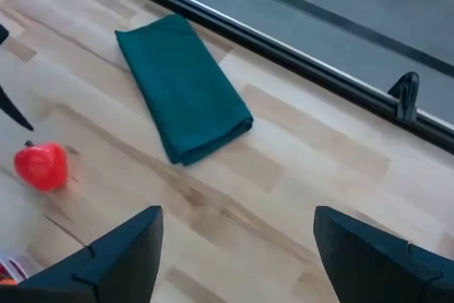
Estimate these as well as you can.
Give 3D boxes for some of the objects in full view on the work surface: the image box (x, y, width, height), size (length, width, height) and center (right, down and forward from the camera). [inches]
green folded cloth: [116, 15, 137, 151]; [9.2, 4.7, 0.7]; [-2.5, -3.8, 17.2] in

